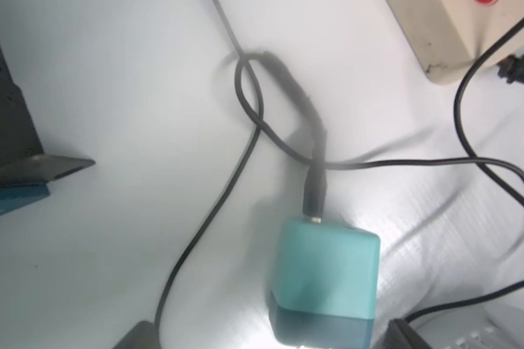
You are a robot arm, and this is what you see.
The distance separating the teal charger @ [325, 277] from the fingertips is 3.6 centimeters.
